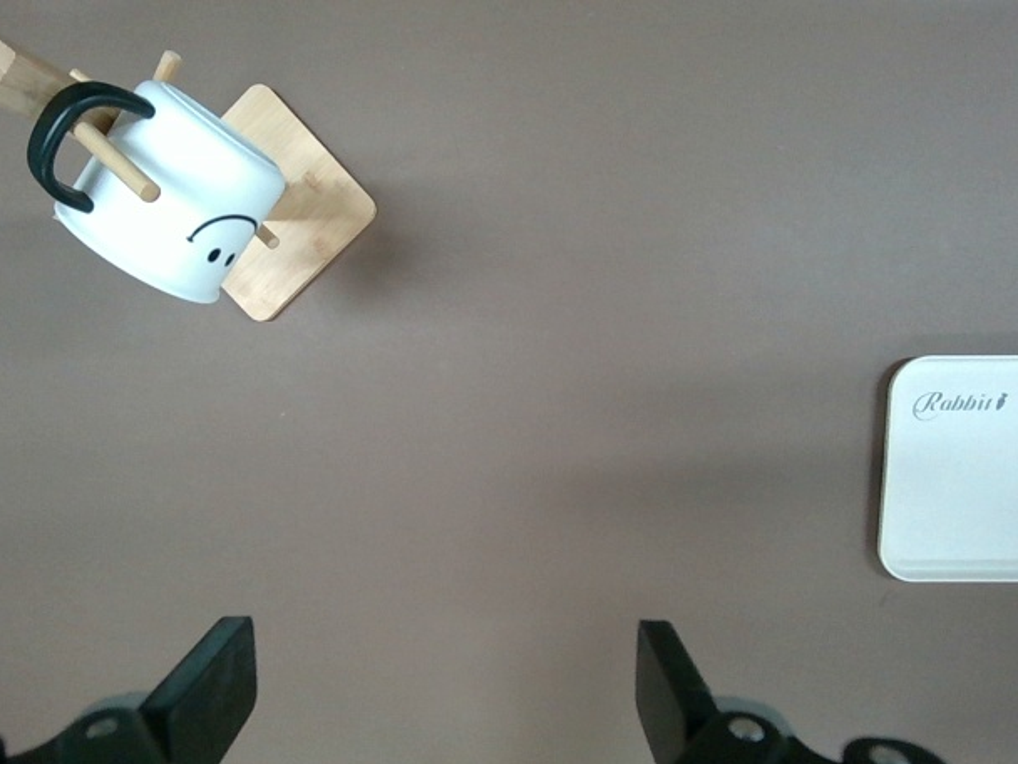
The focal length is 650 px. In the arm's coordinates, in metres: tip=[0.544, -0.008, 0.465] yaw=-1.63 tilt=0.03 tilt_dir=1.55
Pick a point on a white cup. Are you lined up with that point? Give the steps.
White cup: at (178, 242)
Going straight down, the gripper lands at: (492, 430)
Gap right in the picture: about -0.157 m
Gap up in the picture: about 0.137 m
Picture right, in the arm's axes = (cos(yaw), sin(yaw)) = (cos(-1.63), sin(-1.63)) = (-0.059, -0.998)
Picture up, in the arm's axes = (-sin(yaw), cos(yaw)) = (0.998, -0.059)
Move = gap right * picture right + gap up * picture up = -0.157 * (-0.059, -0.998) + 0.137 * (0.998, -0.059) = (0.146, 0.149) m
Target = tip + move = (0.544, -0.008) + (0.146, 0.149) = (0.690, 0.141) m
Distance to move = sqrt(0.146^2 + 0.149^2) = 0.209 m
Lined up (within 0.02 m)? 0.209 >= 0.02, so no
